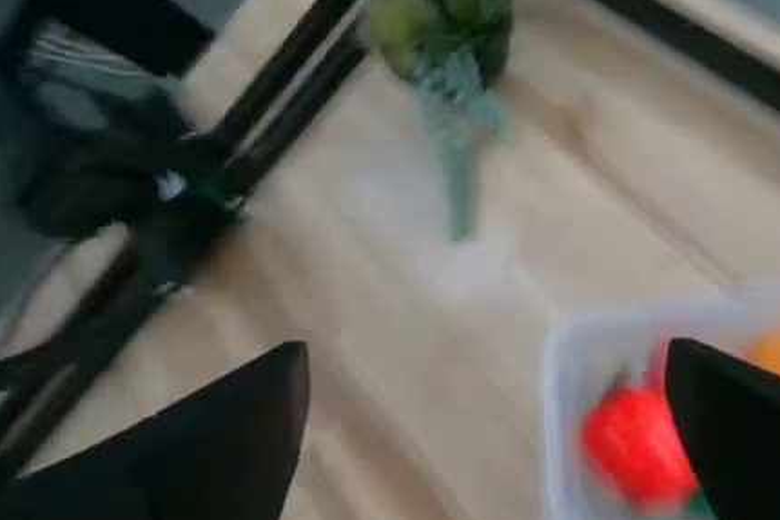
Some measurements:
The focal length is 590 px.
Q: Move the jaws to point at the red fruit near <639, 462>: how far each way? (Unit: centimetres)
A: 8.6cm right, 13.4cm down.
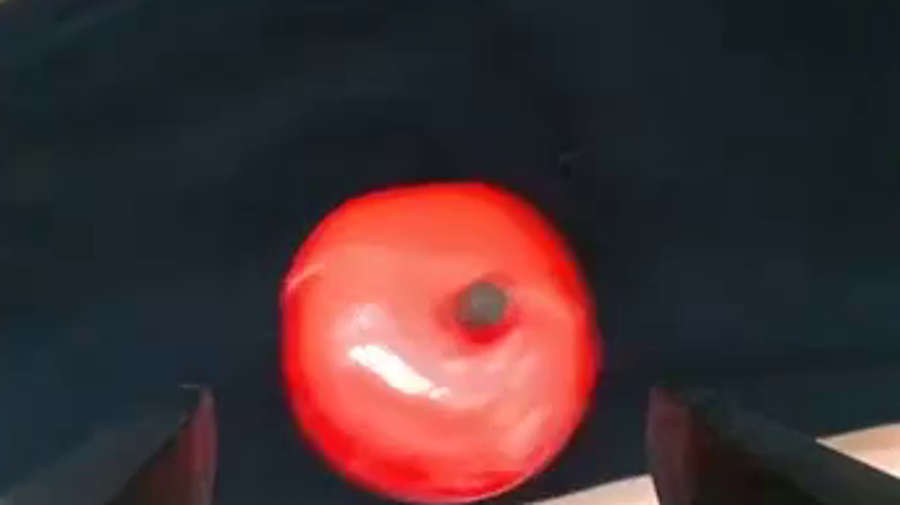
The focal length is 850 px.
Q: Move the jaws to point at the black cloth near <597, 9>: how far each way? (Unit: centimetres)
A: 3.0cm right, 4.7cm up.
